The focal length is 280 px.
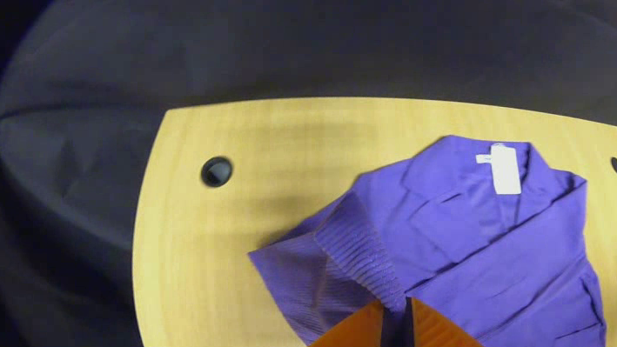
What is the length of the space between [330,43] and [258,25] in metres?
0.099

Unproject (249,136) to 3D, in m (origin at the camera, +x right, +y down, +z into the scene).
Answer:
(-0.106, -0.073, 0.479)

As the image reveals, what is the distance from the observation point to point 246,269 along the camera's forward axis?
0.372 m

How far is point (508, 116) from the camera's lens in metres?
0.459

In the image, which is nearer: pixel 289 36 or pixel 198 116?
pixel 289 36

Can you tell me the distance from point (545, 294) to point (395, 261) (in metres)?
0.262

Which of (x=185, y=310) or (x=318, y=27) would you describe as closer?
(x=318, y=27)

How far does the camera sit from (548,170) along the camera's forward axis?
1.247 ft

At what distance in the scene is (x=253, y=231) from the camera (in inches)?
15.65

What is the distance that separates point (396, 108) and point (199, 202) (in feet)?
1.272

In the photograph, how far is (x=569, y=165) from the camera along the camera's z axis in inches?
15.43

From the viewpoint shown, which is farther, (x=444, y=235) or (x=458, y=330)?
(x=444, y=235)

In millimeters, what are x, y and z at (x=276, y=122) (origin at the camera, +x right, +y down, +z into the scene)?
(-60, -102, 488)

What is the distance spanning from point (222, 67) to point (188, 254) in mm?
313

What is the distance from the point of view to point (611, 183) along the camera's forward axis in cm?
35.5

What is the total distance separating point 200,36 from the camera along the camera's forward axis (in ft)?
1.009

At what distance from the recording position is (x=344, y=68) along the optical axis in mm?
390
